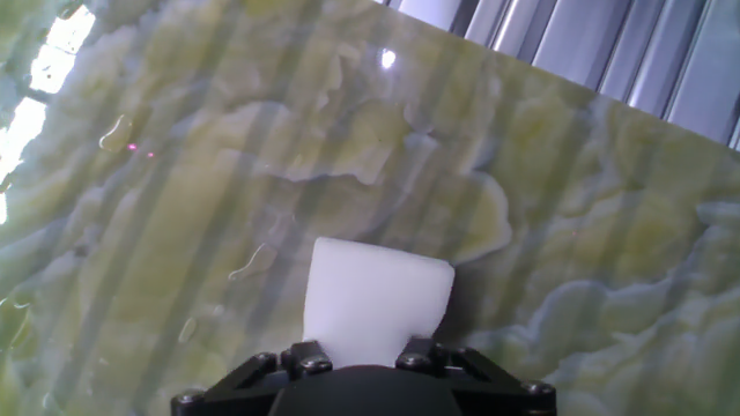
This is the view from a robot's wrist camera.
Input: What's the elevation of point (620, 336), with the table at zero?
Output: Around 0.0 cm
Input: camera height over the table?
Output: Around 27.0 cm
